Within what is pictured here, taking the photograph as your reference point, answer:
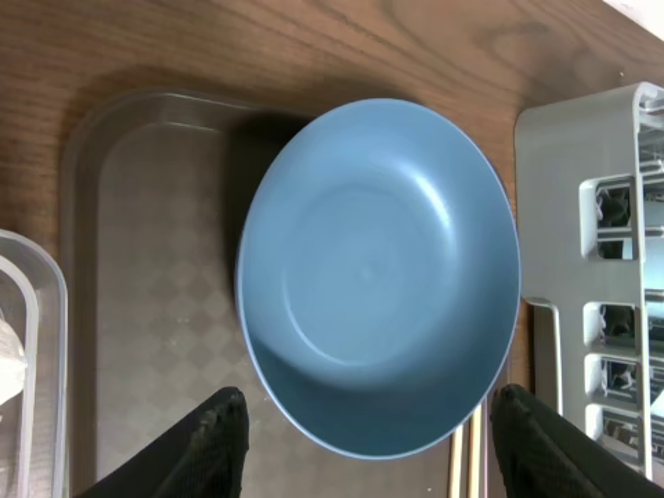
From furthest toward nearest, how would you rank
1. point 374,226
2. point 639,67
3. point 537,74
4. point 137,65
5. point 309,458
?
point 639,67 > point 537,74 > point 374,226 > point 309,458 > point 137,65

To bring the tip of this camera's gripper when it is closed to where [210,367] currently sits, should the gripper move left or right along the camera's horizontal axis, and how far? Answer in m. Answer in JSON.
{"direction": "left", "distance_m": 0.071}

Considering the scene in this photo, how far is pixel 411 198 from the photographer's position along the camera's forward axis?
311 millimetres

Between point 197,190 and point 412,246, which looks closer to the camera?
point 197,190

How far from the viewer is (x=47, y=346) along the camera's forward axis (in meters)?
0.206

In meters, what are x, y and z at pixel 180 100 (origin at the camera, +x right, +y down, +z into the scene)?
(-0.076, -0.075, 0.234)

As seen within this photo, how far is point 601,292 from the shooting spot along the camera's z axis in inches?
12.71

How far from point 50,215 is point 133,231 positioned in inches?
1.34

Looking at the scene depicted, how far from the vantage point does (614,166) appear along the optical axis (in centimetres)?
31.3

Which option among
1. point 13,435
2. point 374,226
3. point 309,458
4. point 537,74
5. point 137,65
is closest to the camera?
point 13,435

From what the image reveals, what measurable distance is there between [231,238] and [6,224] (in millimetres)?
98

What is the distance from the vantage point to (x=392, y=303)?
0.304 meters

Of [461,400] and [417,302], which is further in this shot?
[417,302]

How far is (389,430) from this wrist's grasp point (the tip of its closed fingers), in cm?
18.2

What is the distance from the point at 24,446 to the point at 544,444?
0.720ft

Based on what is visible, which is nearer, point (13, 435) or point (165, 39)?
point (13, 435)

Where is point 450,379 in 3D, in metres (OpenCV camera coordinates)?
(0.079, 0.088, 0.295)

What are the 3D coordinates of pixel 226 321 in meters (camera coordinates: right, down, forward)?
(-0.057, 0.039, 0.249)

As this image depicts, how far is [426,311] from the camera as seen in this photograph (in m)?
0.318

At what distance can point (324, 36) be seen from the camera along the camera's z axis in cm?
28.8

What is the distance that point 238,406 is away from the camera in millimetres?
91

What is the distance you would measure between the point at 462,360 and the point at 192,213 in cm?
19.7

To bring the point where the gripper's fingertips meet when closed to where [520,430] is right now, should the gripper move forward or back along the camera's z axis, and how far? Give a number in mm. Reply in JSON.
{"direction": "back", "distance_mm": 18}

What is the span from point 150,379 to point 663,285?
0.398 metres

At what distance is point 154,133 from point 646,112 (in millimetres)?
380

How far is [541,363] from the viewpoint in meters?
0.376

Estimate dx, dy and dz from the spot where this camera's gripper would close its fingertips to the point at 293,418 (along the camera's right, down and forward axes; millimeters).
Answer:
(-25, 46, 118)
